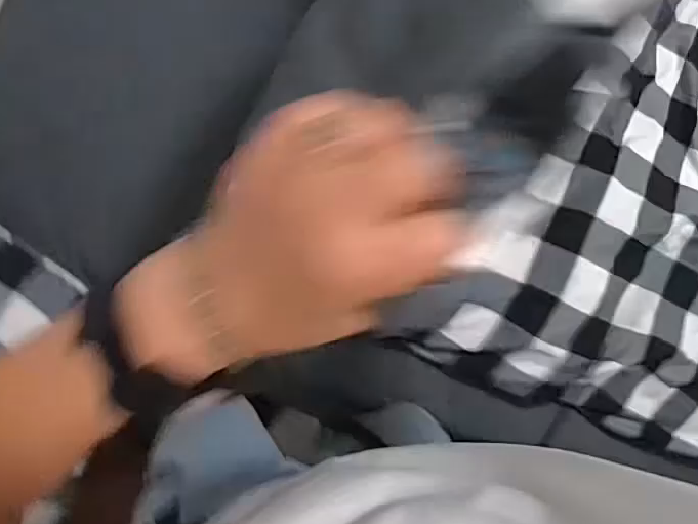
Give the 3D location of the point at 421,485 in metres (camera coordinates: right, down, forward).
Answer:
(0.035, 0.116, 0.309)

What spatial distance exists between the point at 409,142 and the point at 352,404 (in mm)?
672

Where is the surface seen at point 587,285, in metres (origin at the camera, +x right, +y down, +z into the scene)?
(0.307, 0.038, 0.782)

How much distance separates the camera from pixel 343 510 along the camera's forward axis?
11.47 inches

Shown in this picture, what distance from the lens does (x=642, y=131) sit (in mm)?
810

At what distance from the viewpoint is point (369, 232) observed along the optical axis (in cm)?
21.8

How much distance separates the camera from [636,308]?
800mm

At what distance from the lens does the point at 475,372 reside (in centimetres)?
82.5

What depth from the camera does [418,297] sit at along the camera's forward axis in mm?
264

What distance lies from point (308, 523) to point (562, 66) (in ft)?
0.781

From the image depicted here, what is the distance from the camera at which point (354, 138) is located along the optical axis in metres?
0.220

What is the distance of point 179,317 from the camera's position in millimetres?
247

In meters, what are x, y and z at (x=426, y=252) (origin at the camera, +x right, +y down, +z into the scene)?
(0.028, -0.003, 0.227)

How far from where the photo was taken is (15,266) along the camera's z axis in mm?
666
